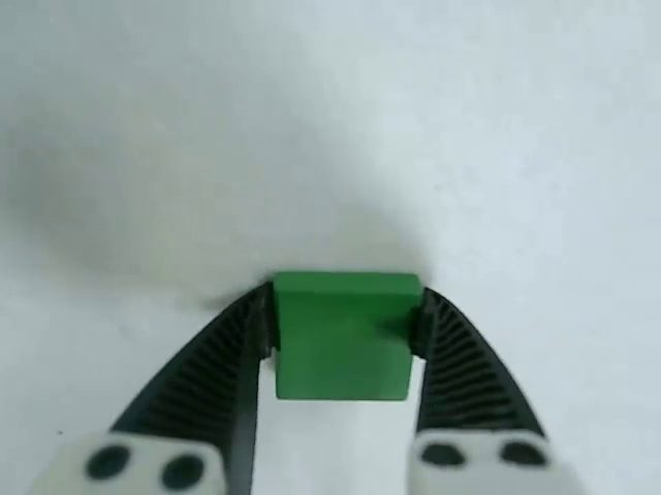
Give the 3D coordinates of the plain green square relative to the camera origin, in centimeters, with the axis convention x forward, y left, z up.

[13.1, -0.2, -2.4]

